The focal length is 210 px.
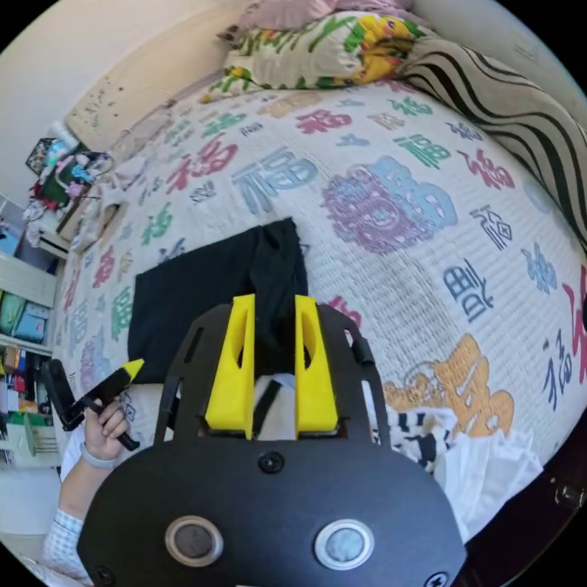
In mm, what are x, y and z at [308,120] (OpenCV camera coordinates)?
(39, -361, 350)

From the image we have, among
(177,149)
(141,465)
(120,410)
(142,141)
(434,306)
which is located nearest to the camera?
(141,465)

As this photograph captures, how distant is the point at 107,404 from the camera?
21.2cm

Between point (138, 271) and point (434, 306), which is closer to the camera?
point (434, 306)

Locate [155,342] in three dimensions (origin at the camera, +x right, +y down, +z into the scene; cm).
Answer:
(-16.9, 6.0, 21.5)

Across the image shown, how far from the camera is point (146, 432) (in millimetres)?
214

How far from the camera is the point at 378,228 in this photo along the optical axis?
229 mm

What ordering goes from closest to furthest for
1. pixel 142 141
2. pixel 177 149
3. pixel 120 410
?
pixel 120 410
pixel 177 149
pixel 142 141

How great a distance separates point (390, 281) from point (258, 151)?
1.102 ft

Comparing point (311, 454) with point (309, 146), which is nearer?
point (311, 454)

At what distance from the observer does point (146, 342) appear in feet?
0.719

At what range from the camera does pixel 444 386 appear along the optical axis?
157mm

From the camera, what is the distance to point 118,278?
0.337 metres

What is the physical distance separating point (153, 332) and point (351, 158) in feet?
1.240

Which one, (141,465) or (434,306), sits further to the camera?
(434,306)

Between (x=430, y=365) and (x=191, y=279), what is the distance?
0.900 feet

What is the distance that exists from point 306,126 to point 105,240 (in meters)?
0.607

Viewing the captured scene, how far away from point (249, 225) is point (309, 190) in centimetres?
9.8

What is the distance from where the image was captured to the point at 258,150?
0.344 m

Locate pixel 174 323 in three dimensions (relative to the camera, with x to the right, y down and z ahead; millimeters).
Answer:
(-138, 35, 215)

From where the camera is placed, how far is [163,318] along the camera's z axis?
22.3 cm

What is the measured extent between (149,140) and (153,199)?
2.182 ft

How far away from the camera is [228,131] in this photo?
1.370 ft
